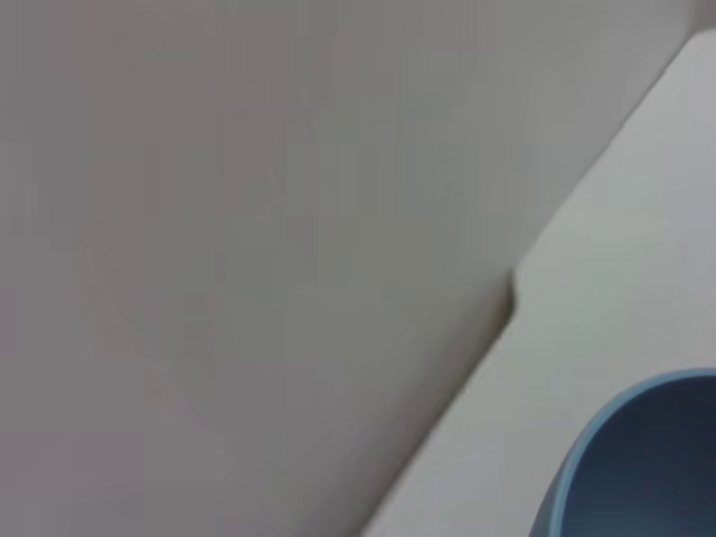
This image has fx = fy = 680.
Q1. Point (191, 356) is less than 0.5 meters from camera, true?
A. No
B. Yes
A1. B

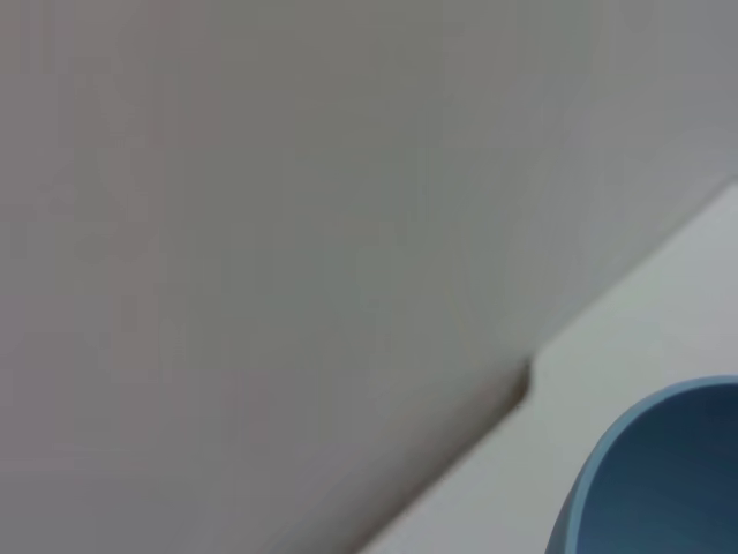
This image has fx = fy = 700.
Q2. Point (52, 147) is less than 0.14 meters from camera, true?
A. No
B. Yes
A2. A

